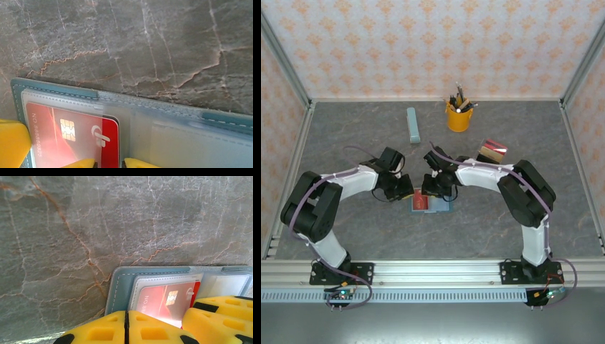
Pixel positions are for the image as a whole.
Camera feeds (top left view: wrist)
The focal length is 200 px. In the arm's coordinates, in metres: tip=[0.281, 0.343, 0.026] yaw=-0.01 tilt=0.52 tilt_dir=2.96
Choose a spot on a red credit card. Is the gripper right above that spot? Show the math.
Red credit card: pixel (71, 139)
Spot straight below the gripper: (110, 167)
Error right in the picture ≈ -0.021 m
Error up in the picture ≈ 0.009 m
Picture right, in the arm's axes = (cos(yaw), sin(yaw)) = (cos(-0.01), sin(-0.01)) = (1.000, -0.010)
Picture up, in the arm's axes = (-sin(yaw), cos(yaw)) = (0.010, 1.000)
Move = error right × picture right + error up × picture up = -0.021 × (1.000, -0.010) + 0.009 × (0.010, 1.000) = (-0.021, 0.009) m
Target = tip + move = (0.281, 0.343) + (-0.021, 0.009) = (0.260, 0.352) m
Distance to move = √((-0.021)² + 0.009²) = 0.023 m
Lined up (within 0.02 m)? 0.023 ≥ 0.02, so no
